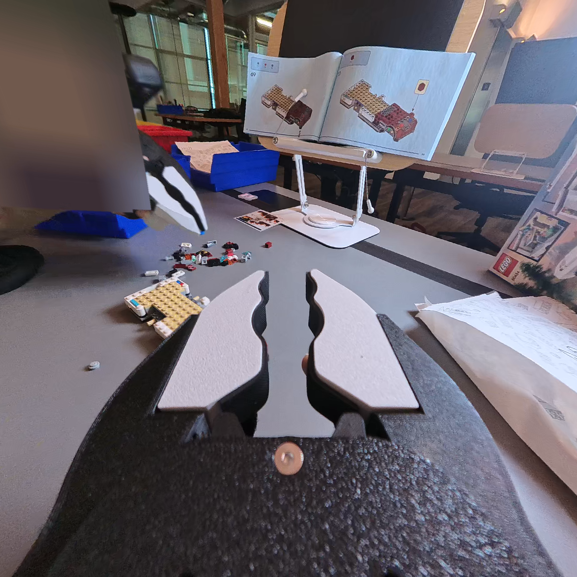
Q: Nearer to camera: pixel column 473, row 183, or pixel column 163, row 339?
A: pixel column 163, row 339
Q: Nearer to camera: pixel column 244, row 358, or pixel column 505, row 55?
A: pixel column 244, row 358
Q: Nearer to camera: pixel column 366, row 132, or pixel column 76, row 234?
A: pixel column 366, row 132
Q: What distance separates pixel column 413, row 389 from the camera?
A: 67 mm
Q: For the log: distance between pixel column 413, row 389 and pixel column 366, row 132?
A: 425 mm
